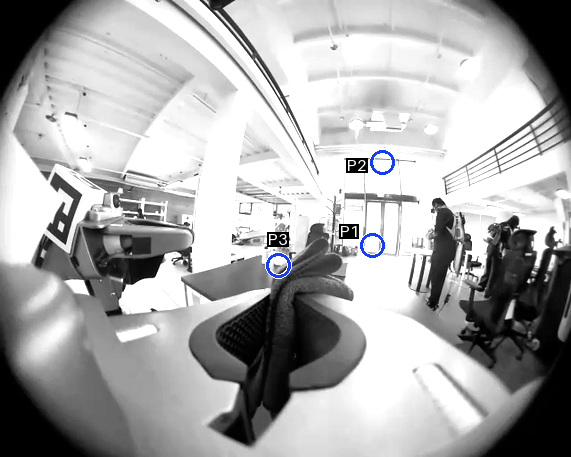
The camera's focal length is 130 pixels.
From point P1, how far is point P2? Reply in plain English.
I'd say 3.7 meters.

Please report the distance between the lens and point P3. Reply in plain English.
Roughly 1.0 meters from the viewpoint.

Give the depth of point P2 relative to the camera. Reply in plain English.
Around 5.0 meters.

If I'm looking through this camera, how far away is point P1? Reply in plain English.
It's 5.1 meters away.

